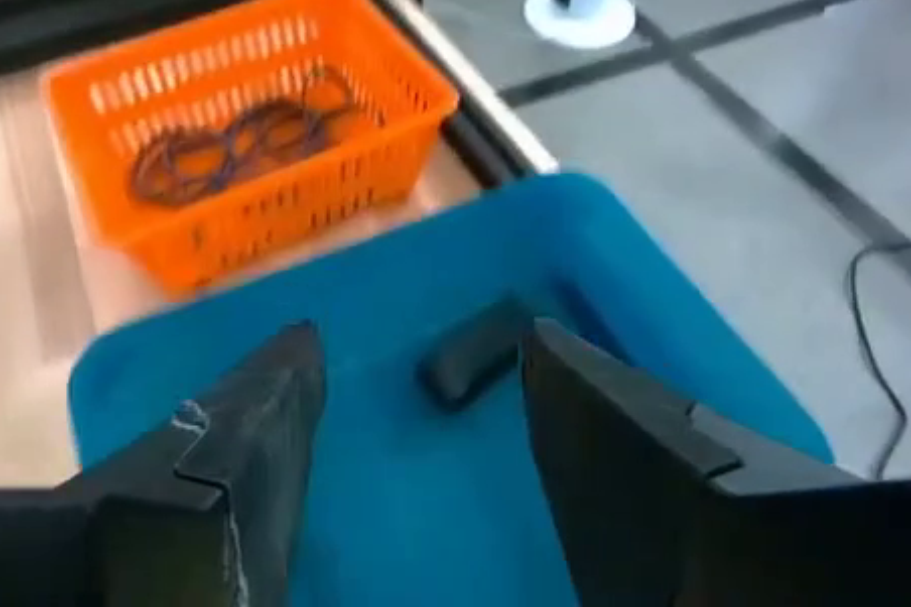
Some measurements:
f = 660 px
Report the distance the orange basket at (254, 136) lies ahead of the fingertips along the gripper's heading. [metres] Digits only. 0.233
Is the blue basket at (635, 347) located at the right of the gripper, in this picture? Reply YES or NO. YES
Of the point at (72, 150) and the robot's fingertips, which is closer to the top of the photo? the point at (72, 150)
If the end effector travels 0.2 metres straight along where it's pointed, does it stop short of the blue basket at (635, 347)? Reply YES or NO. NO
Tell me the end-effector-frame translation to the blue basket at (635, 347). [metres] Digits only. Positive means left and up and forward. -0.084, -0.063, 0.109
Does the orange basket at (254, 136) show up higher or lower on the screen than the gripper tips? higher
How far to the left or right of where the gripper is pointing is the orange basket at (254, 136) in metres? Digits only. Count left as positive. 0.069
